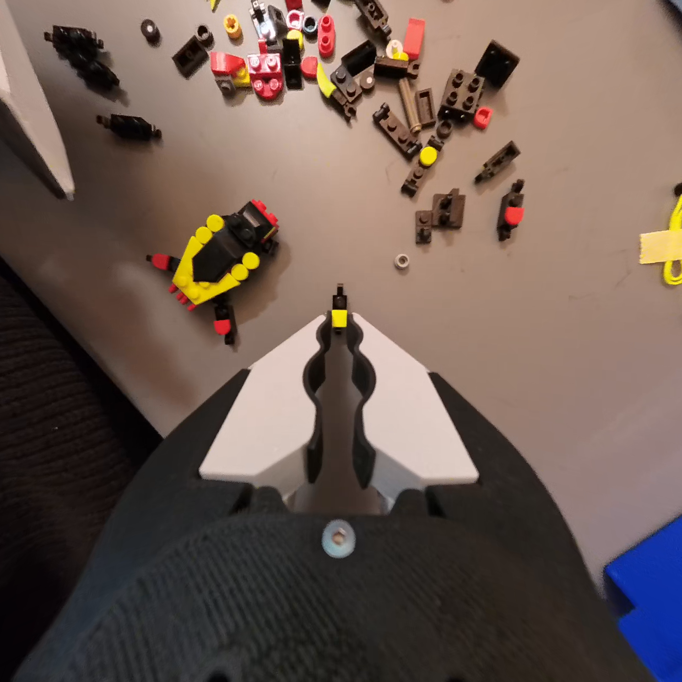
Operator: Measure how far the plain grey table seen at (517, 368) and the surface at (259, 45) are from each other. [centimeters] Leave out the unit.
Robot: 21.3
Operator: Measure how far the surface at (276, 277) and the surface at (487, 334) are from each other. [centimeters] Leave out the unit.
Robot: 12.4
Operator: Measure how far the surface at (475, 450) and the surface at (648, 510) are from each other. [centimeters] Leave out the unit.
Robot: 20.3
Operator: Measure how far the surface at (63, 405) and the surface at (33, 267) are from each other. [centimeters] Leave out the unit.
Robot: 8.6
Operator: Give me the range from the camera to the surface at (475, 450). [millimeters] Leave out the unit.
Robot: 70
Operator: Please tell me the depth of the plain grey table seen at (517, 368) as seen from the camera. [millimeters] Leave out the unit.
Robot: 165
